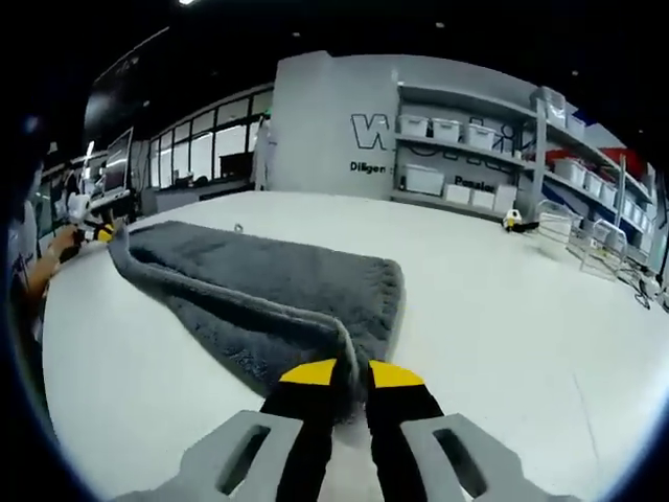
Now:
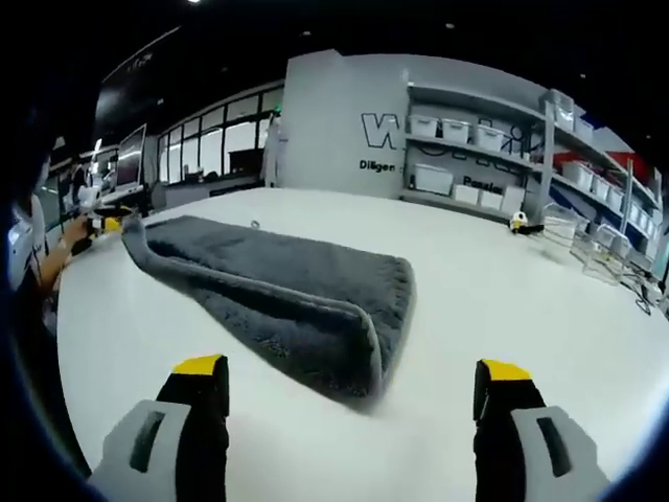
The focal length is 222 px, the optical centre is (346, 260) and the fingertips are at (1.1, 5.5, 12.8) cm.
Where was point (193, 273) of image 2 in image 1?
[167, 280]
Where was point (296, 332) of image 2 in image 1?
[267, 345]
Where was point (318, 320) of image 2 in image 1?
[291, 333]
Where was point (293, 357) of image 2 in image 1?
[263, 374]
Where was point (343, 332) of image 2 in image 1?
[317, 346]
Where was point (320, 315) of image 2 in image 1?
[292, 327]
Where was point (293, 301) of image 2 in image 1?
[263, 312]
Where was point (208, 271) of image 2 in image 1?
[183, 278]
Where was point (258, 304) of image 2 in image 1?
[230, 315]
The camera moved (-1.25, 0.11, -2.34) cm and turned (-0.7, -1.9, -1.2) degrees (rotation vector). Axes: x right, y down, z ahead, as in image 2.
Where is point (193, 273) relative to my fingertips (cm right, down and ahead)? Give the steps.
In image 1: (167, 280)
Lens distortion: too large to triangulate
Estimated depth ≈ 22.7 cm
Right of the camera ≈ -19.0 cm
Down from the camera ≈ 1.6 cm
From the fingertips = (right, down, depth) − fingertips = (-19.0, 1.6, 22.7) − (1.1, 5.5, 12.8) = (-20.1, -3.9, 9.9) cm
Between the fingers? no
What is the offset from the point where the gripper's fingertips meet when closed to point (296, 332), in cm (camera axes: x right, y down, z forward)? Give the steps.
In image 1: (267, 345)
Lens distortion: too large to triangulate
Estimated depth ≈ 17.0 cm
Right of the camera ≈ -4.0 cm
Down from the camera ≈ 5.8 cm
From the fingertips = (right, down, depth) − fingertips = (-4.0, 5.8, 17.0) − (1.1, 5.5, 12.8) = (-5.1, 0.3, 4.2) cm
Between the fingers? no
